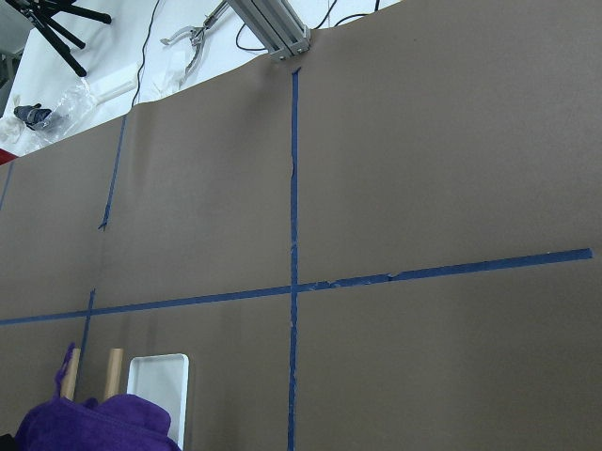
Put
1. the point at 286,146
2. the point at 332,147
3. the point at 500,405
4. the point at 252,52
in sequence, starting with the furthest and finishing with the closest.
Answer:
1. the point at 252,52
2. the point at 286,146
3. the point at 332,147
4. the point at 500,405

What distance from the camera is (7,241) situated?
954mm

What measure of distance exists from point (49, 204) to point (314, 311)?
2.259ft

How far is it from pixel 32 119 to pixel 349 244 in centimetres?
111.9

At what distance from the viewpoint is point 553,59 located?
486 mm

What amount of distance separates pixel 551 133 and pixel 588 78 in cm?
7.2

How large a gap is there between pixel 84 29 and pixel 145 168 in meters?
0.843

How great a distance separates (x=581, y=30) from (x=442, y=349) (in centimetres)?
38.4

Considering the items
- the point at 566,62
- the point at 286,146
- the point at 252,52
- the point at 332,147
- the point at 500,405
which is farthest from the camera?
the point at 252,52

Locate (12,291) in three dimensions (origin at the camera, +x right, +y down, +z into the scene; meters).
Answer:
(-0.587, 0.137, 0.879)

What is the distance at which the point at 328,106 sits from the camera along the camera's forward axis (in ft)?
2.054

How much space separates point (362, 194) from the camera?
55.1cm

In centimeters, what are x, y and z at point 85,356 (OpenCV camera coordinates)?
(-35.4, 21.7, 70.9)

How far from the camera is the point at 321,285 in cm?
53.9

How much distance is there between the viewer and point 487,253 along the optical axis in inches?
17.90

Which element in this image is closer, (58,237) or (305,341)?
(305,341)

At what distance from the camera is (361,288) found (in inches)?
20.09

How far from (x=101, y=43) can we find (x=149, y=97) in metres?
0.381

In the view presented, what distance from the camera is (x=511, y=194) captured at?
18.19 inches

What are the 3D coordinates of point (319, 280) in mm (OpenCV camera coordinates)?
(21, 70, 542)

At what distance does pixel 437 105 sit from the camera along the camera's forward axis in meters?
0.540

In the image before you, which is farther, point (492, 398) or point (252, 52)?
point (252, 52)

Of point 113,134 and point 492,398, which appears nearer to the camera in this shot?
point 492,398
